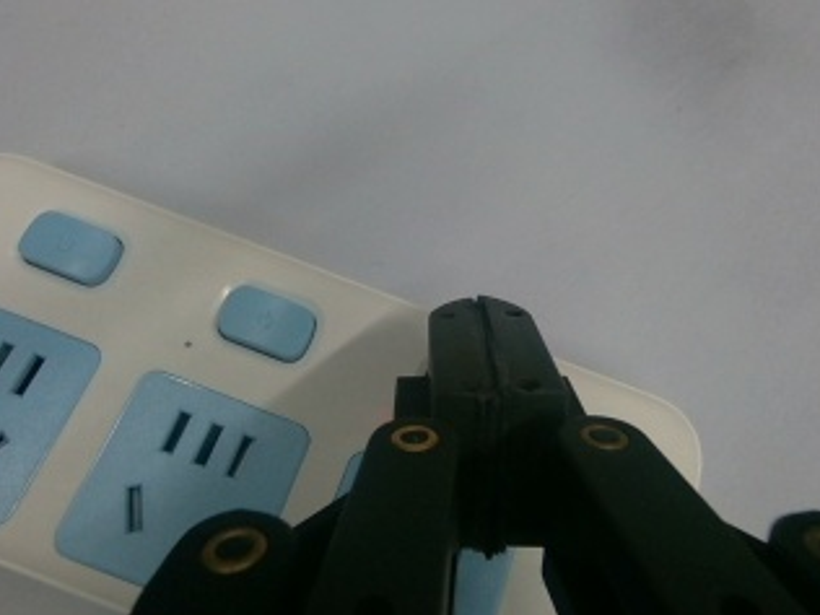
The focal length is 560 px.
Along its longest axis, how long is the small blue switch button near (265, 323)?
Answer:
19 mm.
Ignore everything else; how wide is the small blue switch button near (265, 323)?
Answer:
12 mm.
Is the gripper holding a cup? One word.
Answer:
No
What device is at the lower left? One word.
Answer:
Powerstrip
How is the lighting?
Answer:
Dim, with soft shadows
